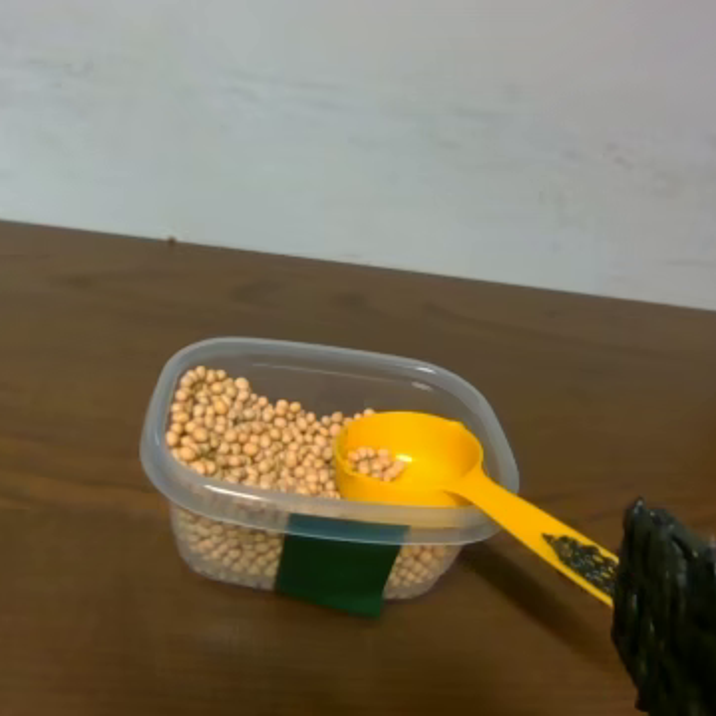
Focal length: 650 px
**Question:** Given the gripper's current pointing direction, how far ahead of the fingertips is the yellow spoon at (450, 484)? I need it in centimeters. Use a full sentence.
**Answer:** In the gripper's forward direction, the gap from the tips to the yellow spoon at (450, 484) measures 14.3 centimeters.

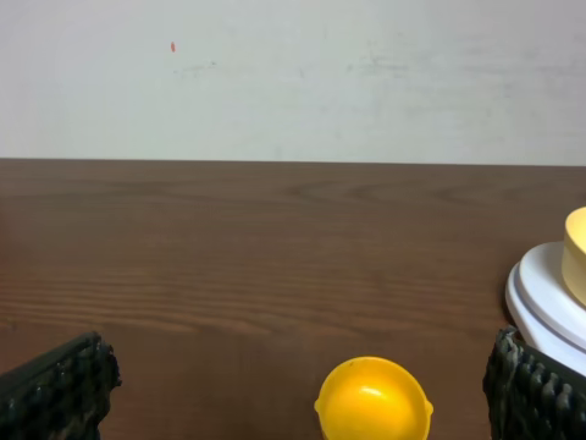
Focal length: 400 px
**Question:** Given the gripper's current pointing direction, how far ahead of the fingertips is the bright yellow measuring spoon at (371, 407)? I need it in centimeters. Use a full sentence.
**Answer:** In the gripper's forward direction, the gap from the tips to the bright yellow measuring spoon at (371, 407) measures 10.3 centimeters.

